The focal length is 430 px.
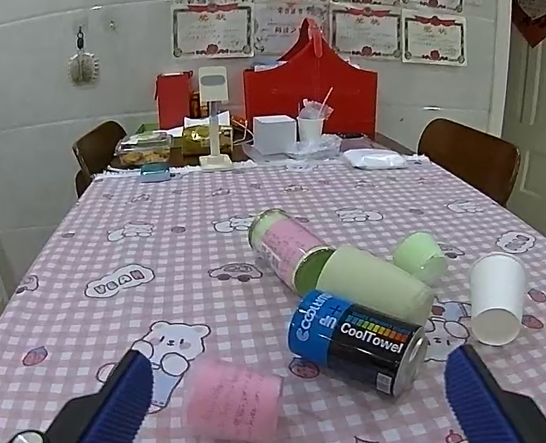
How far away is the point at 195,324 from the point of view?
0.453 m

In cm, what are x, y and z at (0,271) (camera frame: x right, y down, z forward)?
(-114.5, 19.6, 154.7)

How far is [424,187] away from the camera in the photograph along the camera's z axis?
0.867 meters

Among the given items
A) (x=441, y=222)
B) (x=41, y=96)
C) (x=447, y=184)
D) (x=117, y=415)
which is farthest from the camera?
(x=41, y=96)

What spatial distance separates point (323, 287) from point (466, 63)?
58.35 inches

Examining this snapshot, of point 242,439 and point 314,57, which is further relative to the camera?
point 314,57

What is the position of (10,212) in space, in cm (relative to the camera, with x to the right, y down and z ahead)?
(-102.6, -4.4, 146.7)

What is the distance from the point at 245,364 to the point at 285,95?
1.021 meters

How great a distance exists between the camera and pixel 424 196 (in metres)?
0.818

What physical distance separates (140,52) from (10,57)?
49.3 cm

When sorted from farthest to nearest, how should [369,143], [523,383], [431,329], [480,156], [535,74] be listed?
[535,74], [369,143], [480,156], [431,329], [523,383]

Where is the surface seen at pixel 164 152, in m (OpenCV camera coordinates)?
(-0.281, -0.178, 1.083)

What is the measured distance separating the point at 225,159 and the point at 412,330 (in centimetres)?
77.4

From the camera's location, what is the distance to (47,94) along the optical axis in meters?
1.335

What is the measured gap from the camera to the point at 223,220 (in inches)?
28.06

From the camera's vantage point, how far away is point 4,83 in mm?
1287

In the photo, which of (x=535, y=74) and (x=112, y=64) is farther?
(x=535, y=74)

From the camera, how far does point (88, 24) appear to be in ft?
4.171

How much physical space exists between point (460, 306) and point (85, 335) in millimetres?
429

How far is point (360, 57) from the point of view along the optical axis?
1.459m

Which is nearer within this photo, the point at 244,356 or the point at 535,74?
the point at 244,356

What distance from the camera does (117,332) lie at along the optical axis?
1.427 feet

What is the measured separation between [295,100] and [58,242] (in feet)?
2.834
